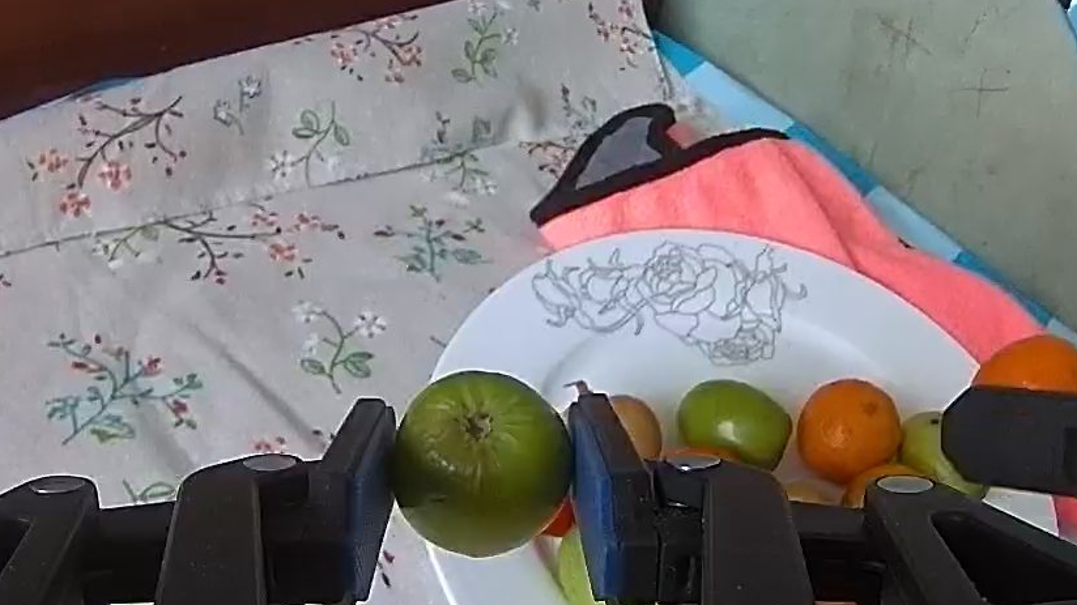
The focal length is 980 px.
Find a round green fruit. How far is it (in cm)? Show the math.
Location: (485, 459)
Edges: (458, 551), (506, 376)
Span in pixels = √((506 - 458)² + (551 - 376)²) = 181 px
Actual span ≈ 2.7 cm
Distance from the camera = focal length × actual span / span in pixels = 980 × 2.7 / 181 = 14.6 cm
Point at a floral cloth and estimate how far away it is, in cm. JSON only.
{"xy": [144, 282], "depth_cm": 31.4}
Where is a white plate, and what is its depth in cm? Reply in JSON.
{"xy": [645, 318], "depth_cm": 32.1}
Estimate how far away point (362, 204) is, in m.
0.369
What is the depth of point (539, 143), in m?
0.432
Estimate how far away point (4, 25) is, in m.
0.323
